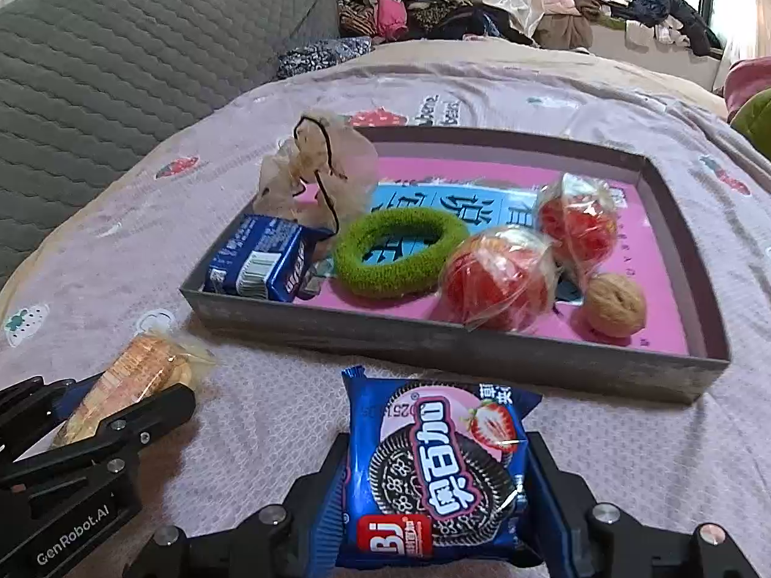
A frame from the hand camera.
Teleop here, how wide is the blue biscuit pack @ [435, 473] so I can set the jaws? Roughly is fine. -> 2 inches
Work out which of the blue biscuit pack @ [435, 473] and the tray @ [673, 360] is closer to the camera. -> the blue biscuit pack
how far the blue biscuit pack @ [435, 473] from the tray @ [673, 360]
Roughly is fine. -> 5 inches
